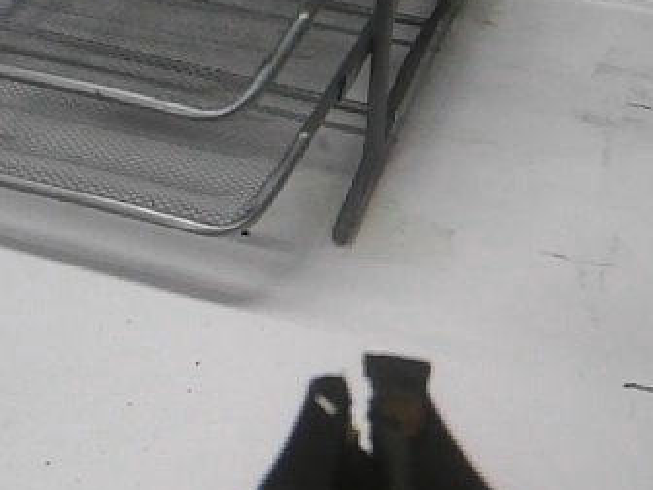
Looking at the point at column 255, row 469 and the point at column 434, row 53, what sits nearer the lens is the point at column 255, row 469.
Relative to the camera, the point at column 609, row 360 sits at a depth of 17 inches.
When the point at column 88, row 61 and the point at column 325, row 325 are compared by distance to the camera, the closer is the point at column 325, row 325.
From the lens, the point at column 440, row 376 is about 16 inches away.
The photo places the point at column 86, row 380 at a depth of 16 inches.
